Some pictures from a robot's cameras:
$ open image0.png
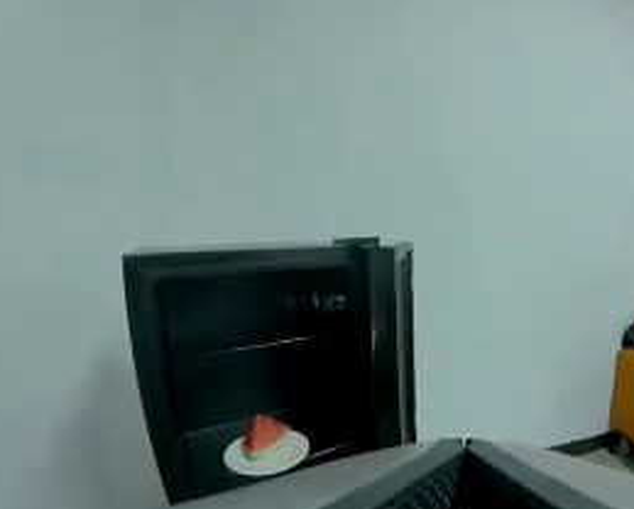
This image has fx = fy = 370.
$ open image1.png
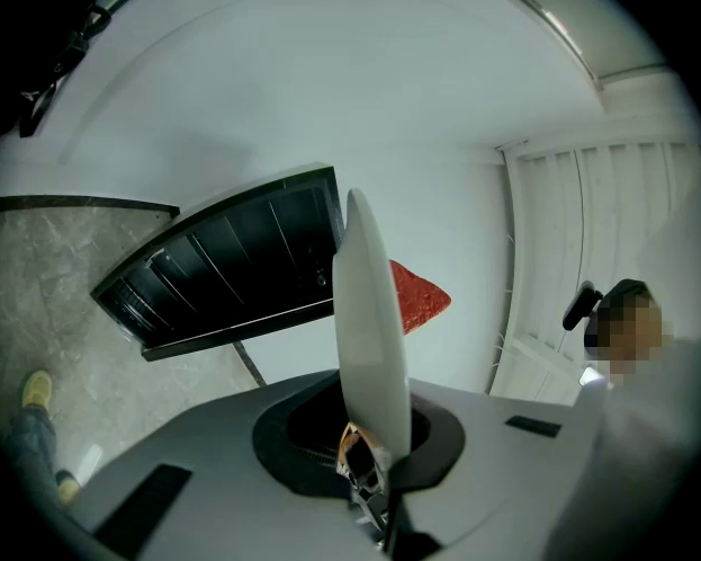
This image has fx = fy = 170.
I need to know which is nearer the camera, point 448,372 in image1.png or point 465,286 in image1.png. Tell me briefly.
The closer one is point 465,286 in image1.png.
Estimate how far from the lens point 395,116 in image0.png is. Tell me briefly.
Approximately 119.1 centimeters.
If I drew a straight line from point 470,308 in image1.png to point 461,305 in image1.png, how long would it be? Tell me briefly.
My estimate is 13.0 centimeters.
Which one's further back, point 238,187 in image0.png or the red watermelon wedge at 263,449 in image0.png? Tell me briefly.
Point 238,187 in image0.png is deeper.
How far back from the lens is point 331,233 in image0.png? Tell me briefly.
Its depth is about 123.9 centimeters.
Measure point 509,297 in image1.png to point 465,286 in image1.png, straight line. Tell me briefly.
Straight line: 72.1 centimeters.
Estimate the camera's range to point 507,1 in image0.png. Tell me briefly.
Its depth is about 111.7 centimeters.
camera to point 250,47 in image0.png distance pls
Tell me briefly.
Roughly 120.7 centimeters.
